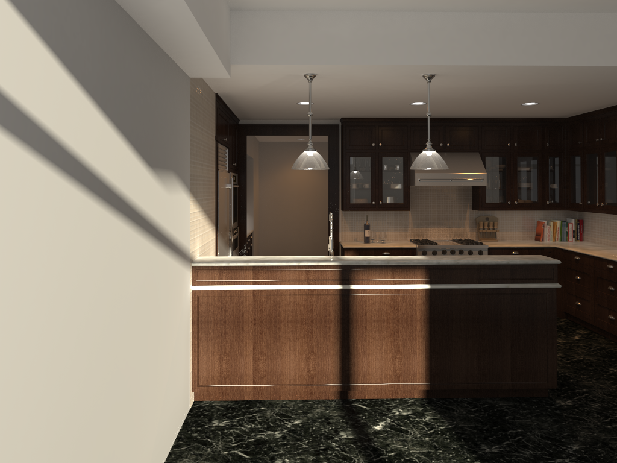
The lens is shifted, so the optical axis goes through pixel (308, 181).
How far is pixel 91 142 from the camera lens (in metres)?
2.07

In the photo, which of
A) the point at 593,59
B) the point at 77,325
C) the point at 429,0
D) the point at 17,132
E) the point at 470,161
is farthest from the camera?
the point at 470,161

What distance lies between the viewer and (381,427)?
3.68m

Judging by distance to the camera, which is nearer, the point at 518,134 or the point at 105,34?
the point at 105,34

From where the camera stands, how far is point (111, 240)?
2.30 m

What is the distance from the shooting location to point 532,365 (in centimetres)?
414

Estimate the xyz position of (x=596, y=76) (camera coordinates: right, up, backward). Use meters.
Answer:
(2.43, 0.88, -4.48)

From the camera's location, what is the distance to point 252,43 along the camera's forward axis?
159 inches

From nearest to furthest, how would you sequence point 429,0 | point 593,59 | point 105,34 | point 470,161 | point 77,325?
point 77,325, point 105,34, point 429,0, point 593,59, point 470,161

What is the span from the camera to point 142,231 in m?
2.76

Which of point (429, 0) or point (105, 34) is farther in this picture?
point (429, 0)

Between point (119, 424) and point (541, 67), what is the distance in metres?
3.75

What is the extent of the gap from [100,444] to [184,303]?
1.64m

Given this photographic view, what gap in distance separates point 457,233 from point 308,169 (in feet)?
12.1

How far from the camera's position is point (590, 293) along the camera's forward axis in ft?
20.0

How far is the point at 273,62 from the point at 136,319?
2182 millimetres

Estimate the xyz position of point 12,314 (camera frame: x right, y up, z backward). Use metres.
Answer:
(-0.83, -0.38, -1.50)

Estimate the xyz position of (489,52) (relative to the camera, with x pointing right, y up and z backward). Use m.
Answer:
(1.38, 0.99, -4.07)

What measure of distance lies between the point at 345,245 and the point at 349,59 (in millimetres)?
3352

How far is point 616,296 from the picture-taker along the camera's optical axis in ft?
18.4

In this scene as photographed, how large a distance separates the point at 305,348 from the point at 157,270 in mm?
1538

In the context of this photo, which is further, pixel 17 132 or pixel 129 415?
pixel 129 415

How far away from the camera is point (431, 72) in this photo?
433 cm
